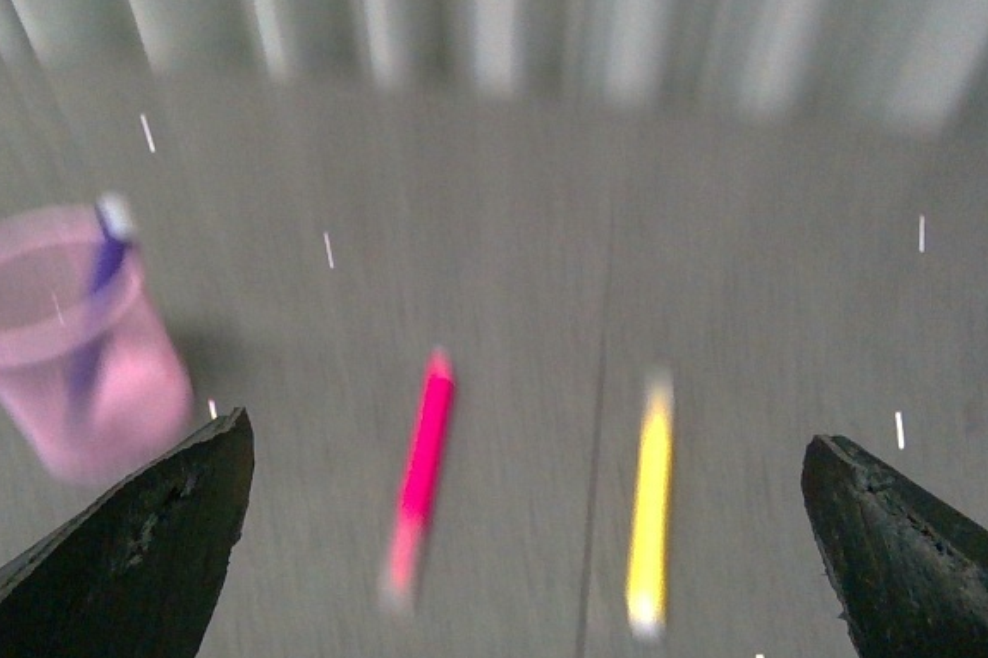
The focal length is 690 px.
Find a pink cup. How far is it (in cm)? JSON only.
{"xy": [11, 311], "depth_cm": 32.2}
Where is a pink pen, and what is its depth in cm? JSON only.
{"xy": [426, 449], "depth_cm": 33.3}
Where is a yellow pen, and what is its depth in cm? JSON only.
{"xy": [648, 603], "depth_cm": 27.9}
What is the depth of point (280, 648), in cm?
26.9
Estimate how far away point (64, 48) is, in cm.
69.9
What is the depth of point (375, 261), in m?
0.45
